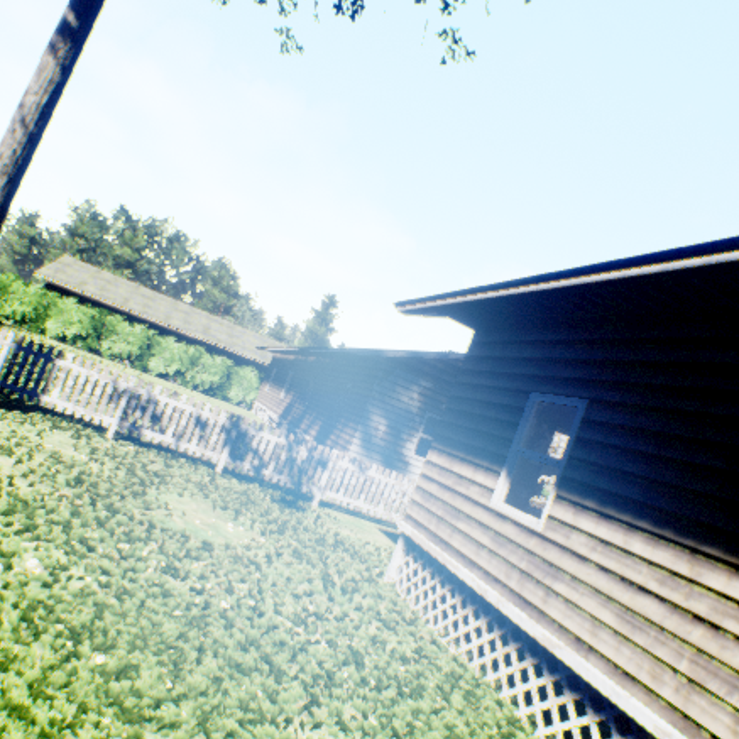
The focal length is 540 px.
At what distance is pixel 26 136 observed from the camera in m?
9.11

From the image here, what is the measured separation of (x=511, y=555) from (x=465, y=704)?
1732mm

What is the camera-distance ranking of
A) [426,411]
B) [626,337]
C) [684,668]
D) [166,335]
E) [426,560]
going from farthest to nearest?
[166,335] → [426,411] → [426,560] → [626,337] → [684,668]

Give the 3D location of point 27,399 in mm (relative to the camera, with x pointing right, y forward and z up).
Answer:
(-7784, 11872, -719)

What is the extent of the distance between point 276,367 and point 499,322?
26853mm

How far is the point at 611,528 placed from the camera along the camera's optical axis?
538 cm

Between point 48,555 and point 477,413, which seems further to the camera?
point 477,413

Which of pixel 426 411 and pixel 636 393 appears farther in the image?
pixel 426 411

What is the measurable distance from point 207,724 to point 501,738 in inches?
117

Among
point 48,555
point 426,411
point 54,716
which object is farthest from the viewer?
point 426,411

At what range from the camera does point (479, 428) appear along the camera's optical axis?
8.06 metres

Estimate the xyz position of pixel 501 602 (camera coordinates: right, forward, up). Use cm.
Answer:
(149, 613, -267)

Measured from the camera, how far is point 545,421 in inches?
381

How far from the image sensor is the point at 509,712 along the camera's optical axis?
18.0ft

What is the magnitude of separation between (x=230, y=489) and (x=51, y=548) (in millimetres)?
5843

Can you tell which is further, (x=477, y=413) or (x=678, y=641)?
(x=477, y=413)

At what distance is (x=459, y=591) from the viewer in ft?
23.6

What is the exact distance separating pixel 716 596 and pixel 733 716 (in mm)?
815

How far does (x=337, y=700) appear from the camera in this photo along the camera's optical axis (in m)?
4.35

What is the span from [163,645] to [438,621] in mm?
4215

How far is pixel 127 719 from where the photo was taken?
10.5 feet

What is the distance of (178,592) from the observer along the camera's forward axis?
5.29 meters

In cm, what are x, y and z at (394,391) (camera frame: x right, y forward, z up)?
(80, 1784, -78)
